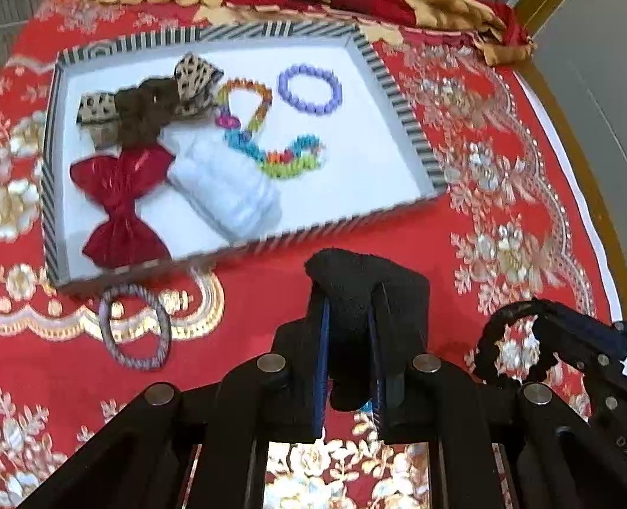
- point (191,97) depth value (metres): 0.287
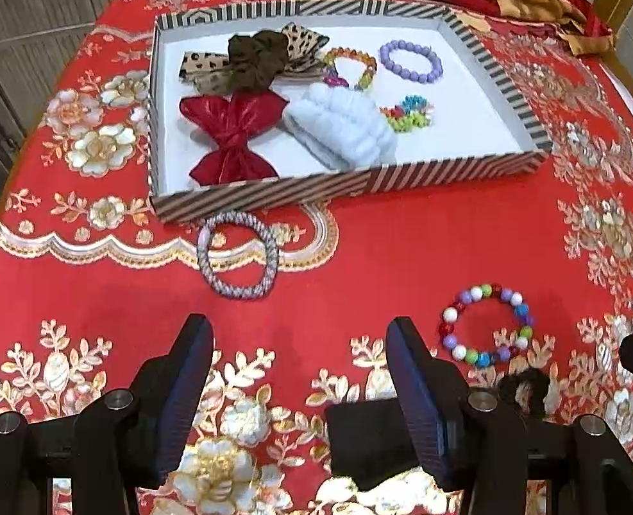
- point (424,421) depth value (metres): 0.083
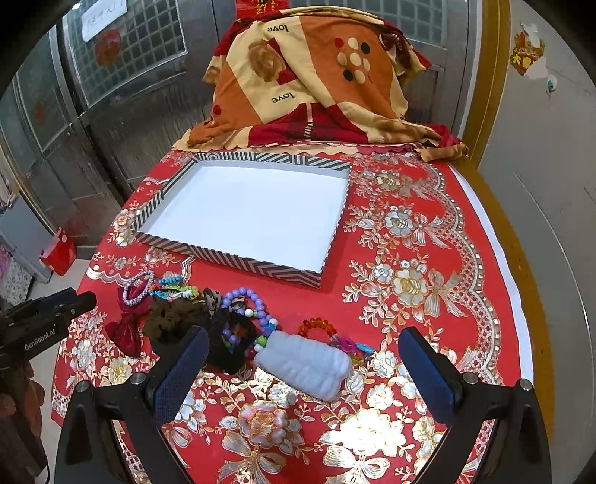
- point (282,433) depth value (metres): 0.181
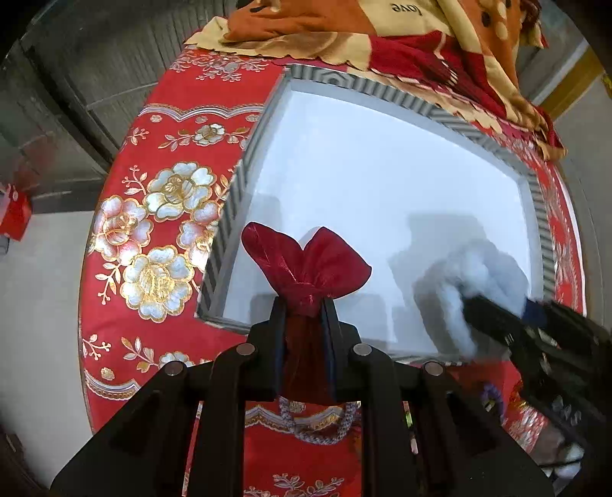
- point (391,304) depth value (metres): 0.158
